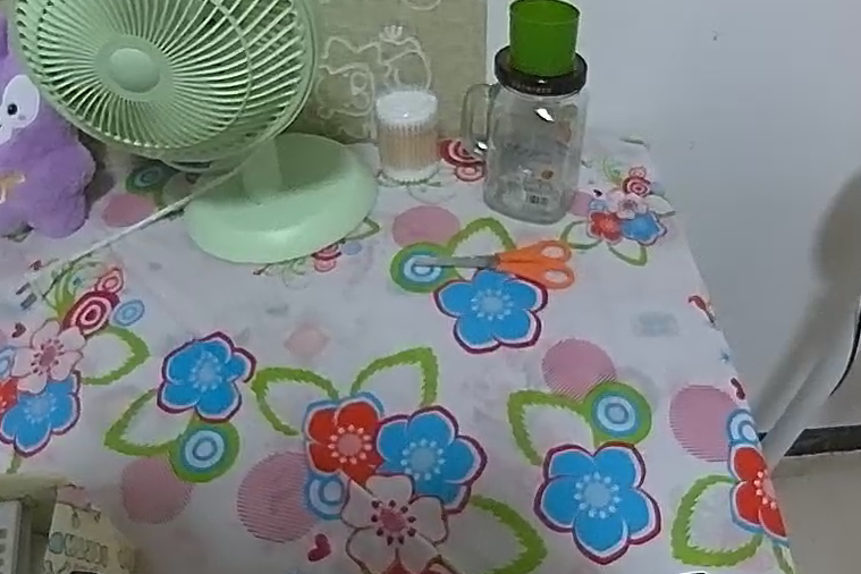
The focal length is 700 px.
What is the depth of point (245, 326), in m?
0.530
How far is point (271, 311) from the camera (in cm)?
53.8
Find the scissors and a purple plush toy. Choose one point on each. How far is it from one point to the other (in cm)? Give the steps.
Scissors: at (540, 264), depth ≈ 54.8 cm
Purple plush toy: at (30, 162), depth ≈ 56.0 cm
Difference in the image plane ≈ 46.5 cm
Depth difference = 56.0 - 54.8 = 1.2 cm
Total distance = sqrt(difference in the image plane^2 + depth difference^2) = sqrt(46.5^2 + 1.2^2) = 46.5 cm
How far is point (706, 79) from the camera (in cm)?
60.5
